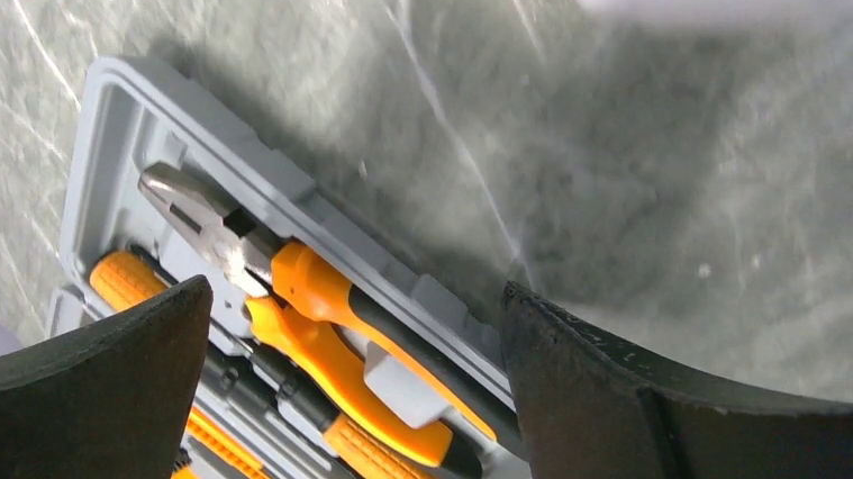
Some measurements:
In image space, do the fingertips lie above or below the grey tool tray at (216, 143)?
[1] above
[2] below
[2] below
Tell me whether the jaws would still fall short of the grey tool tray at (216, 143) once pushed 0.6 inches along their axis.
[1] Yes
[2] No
[1] Yes
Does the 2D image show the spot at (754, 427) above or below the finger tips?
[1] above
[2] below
[2] below
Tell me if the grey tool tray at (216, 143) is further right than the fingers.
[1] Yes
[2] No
[2] No
